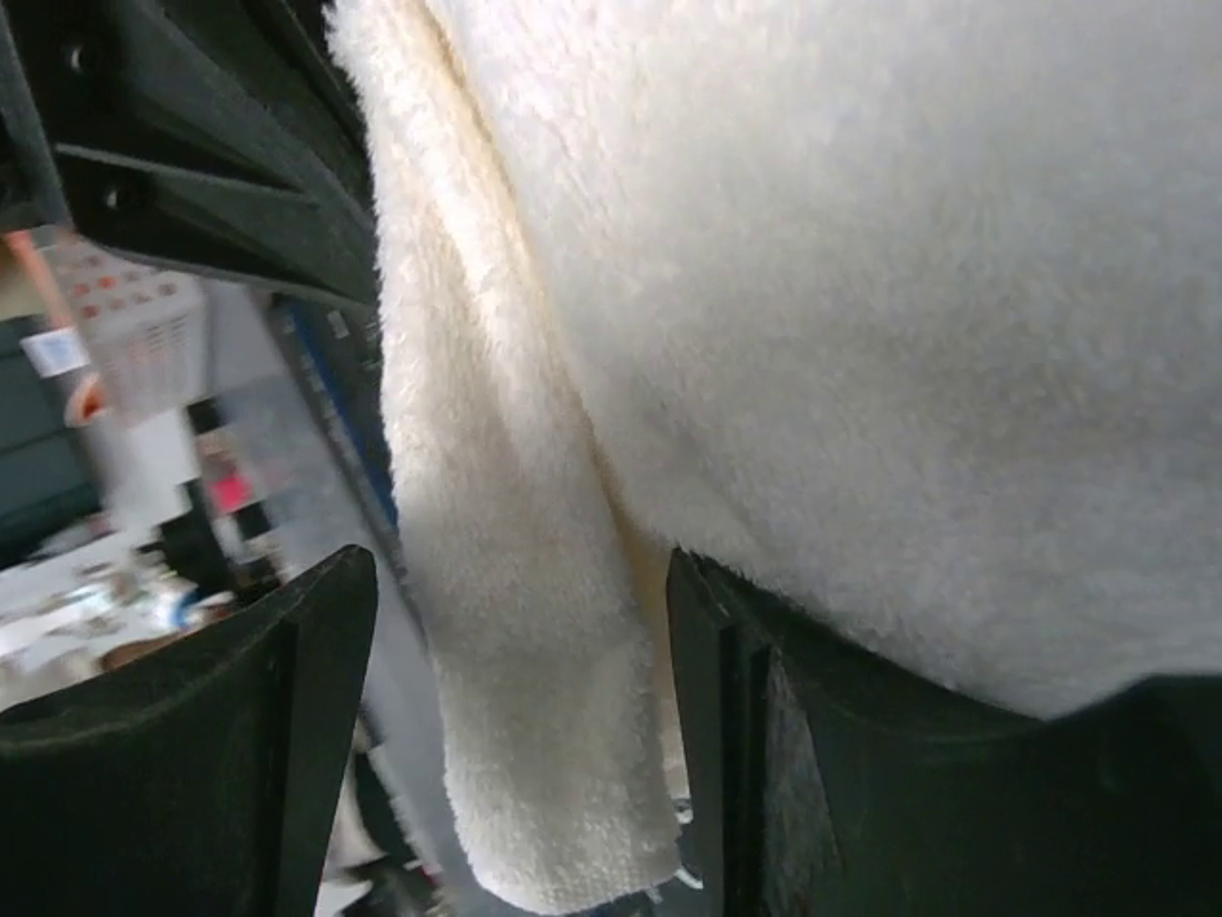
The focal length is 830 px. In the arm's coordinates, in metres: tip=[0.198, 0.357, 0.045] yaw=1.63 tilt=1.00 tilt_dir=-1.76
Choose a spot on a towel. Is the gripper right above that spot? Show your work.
Towel: pixel (766, 342)
Going straight down, the gripper lands at: (522, 562)
Offset right in the image: about 0.033 m
Offset up in the image: about 0.056 m
Image right, in the arm's axes = (cos(yaw), sin(yaw)) = (cos(1.63), sin(1.63)) = (-0.059, 0.998)
Image up, in the arm's axes = (-sin(yaw), cos(yaw)) = (-0.998, -0.059)
Move = offset right * image right + offset up * image up = 0.033 * (-0.059, 0.998) + 0.056 * (-0.998, -0.059) = (-0.058, 0.030) m
New position = tip + move = (0.198, 0.357) + (-0.058, 0.030) = (0.140, 0.387) m
Distance to move = sqrt((-0.058)^2 + 0.030^2) = 0.065 m
Lined up (within 0.02 m)? 0.065 >= 0.02, so no
